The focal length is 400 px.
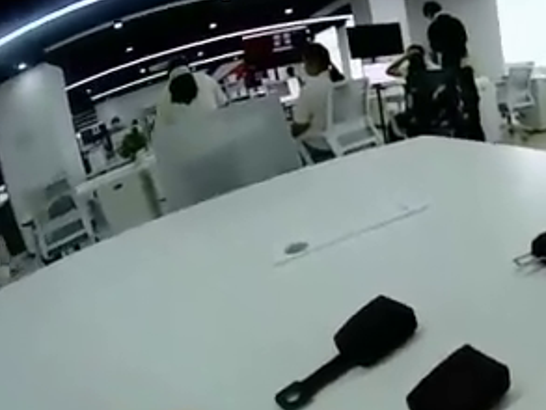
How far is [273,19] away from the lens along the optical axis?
6559 millimetres

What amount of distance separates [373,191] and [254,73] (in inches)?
125.23

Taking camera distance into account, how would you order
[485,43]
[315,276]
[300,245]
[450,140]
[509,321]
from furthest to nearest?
[485,43], [450,140], [300,245], [315,276], [509,321]

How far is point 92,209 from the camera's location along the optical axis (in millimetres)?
3240

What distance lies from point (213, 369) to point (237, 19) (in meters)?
6.958

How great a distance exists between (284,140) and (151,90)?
582.4cm

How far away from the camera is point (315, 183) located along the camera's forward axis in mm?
1041

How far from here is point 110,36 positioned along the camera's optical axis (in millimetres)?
5795

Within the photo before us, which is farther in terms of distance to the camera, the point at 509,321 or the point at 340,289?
the point at 340,289

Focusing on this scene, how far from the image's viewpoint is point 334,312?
0.445 m

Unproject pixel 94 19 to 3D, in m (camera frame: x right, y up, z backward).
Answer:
(-2.795, 2.608, -4.899)

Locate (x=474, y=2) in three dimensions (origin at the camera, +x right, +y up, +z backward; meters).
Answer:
(2.802, 3.191, -4.889)

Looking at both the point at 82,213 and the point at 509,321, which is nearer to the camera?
the point at 509,321

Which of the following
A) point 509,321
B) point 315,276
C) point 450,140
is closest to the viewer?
point 509,321

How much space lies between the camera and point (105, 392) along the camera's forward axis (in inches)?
16.32

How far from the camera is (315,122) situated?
9.635 ft

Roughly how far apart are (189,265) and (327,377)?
0.440 metres

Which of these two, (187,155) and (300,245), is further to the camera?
(187,155)

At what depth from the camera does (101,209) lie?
10.556ft

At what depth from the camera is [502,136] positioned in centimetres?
389.9

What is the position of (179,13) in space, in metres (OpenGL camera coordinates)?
(-1.725, 3.060, -5.872)

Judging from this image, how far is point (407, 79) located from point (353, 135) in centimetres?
76.2

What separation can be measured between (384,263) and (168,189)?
0.881m
